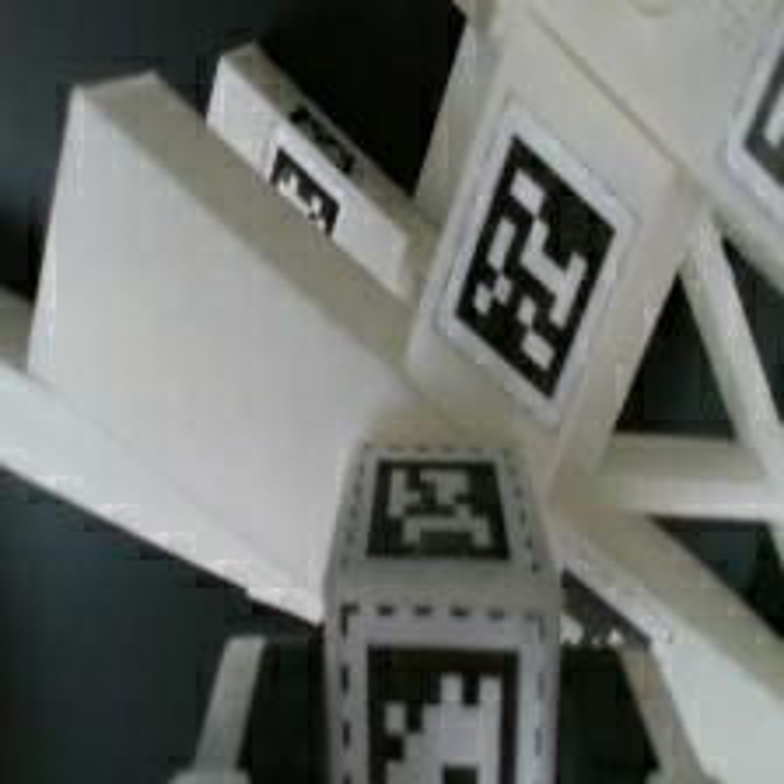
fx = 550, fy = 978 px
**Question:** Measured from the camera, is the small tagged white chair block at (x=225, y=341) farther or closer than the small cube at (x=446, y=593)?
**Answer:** farther

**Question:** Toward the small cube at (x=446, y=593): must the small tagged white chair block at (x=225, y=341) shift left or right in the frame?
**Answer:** right

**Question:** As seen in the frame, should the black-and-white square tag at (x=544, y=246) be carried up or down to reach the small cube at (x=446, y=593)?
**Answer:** down

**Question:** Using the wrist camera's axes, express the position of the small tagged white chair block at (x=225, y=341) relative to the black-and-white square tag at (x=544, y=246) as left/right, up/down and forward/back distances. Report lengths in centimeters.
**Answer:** left by 5.5, down by 0.9 and forward by 0.2

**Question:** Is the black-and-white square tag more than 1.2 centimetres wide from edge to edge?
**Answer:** yes

